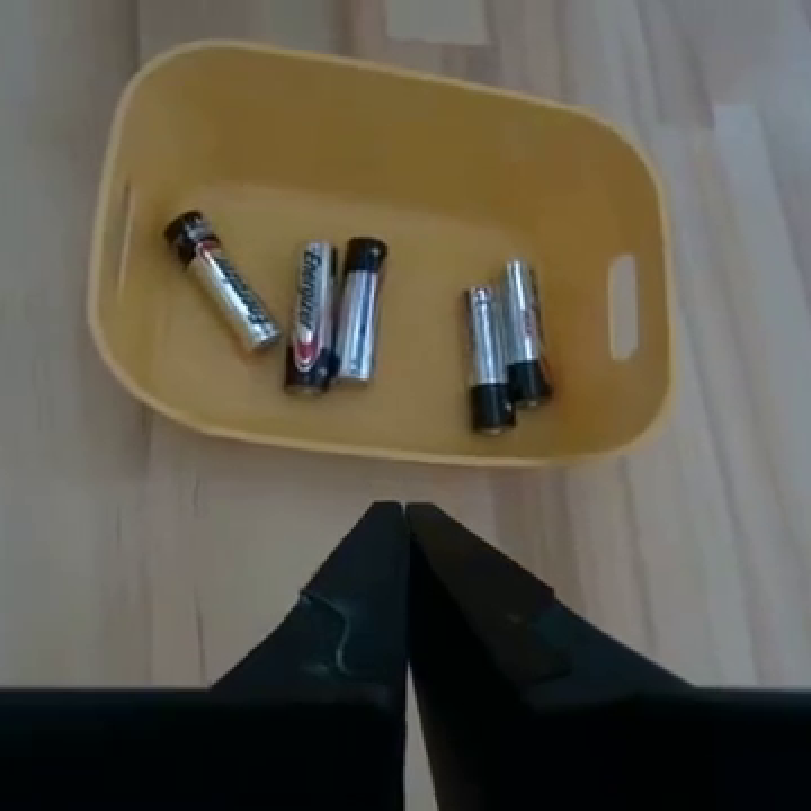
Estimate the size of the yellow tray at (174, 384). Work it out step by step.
Actual size ≈ 16.0 cm
Edges: (95, 220), (672, 306)
Apparent size = sqrt((672 - 95)^2 + (306 - 220)^2) = 583 px
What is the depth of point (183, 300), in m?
0.236
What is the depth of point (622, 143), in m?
0.214
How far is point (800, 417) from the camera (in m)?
0.275
